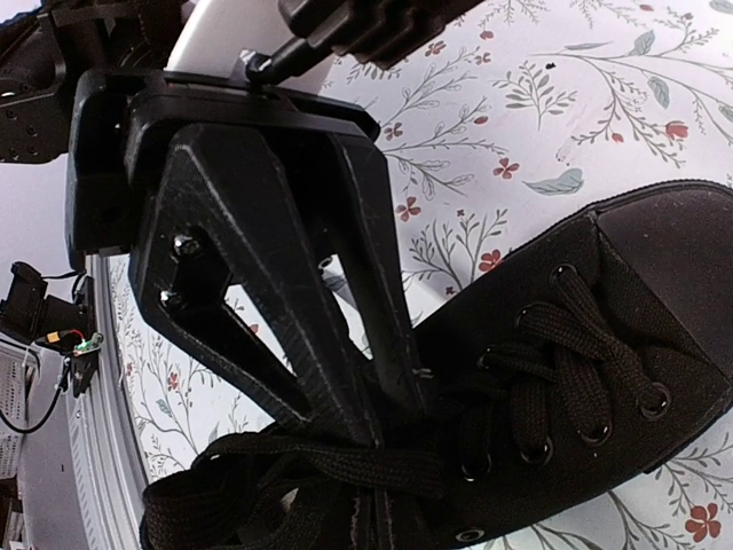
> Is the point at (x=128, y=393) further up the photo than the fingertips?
Yes.
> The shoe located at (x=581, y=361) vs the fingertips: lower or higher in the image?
In the image, the shoe located at (x=581, y=361) appears higher than the fingertips.
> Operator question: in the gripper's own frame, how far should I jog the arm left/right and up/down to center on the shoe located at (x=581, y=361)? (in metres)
The gripper should go 0.053 metres right and 0.029 metres up.
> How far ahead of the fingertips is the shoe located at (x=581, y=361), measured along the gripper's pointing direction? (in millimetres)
Still 7 millimetres.
